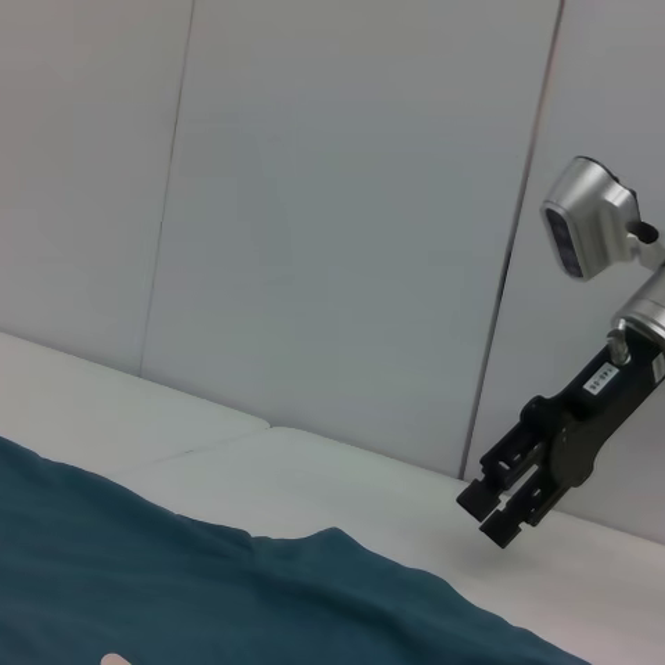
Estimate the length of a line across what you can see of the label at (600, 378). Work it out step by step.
Real span ≈ 2.2 cm
Edge pixels: (589, 391), (612, 366)
Apparent span = sqrt((612 - 589)^2 + (391 - 366)^2) = 34 px
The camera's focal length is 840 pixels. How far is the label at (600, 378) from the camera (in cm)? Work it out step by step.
Depth = focal length * real span / apparent span = 840 * 2.2 / 34 = 54.4 cm
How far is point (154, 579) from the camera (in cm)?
47.8
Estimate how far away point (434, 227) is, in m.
0.804
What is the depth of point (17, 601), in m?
0.429
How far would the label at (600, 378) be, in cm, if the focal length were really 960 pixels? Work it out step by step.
Depth = focal length * real span / apparent span = 960 * 2.2 / 34 = 62.1 cm
